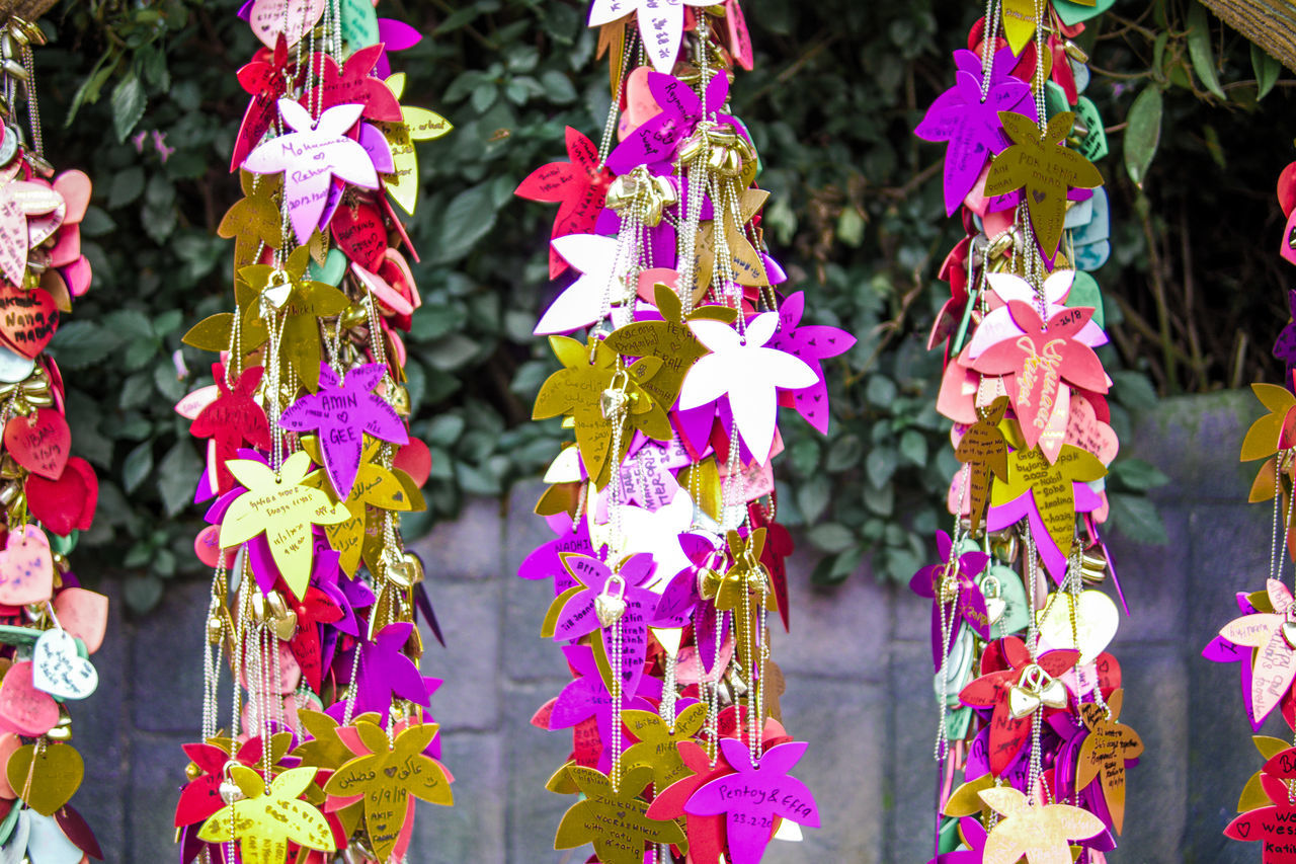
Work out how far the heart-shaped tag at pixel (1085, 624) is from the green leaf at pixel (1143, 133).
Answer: 38.0 cm.
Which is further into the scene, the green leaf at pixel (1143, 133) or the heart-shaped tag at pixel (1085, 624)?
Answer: The green leaf.
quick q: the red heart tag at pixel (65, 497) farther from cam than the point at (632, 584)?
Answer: Yep.
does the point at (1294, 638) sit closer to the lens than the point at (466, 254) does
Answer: Yep.
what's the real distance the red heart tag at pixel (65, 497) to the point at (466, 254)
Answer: 37.2 cm.
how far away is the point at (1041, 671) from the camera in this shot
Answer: 72.3 cm.
